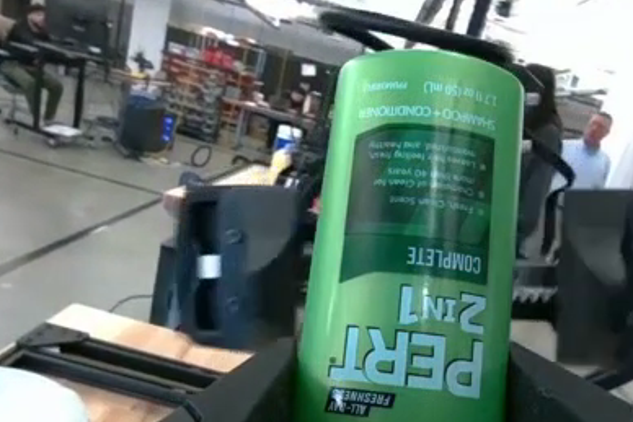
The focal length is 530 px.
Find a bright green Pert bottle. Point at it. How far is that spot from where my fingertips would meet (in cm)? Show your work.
Where the fingertips would meet: pixel (394, 374), depth ≈ 11.0 cm
Bright green Pert bottle: pixel (405, 325), depth ≈ 9.0 cm
Ahead = object depth - fingertip depth = 9.0 - 11.0 = -2.0 cm
Right of the fingertips ≈ 0.0 cm
Down from the fingertips ≈ -1.2 cm
Distance = √(ahead² + right² + down²) = √((-2.0)² + 0.0² + (-1.2)²) = 2.3 cm
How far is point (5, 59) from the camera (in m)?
5.154
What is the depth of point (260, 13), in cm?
474.0
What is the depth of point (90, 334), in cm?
72.4
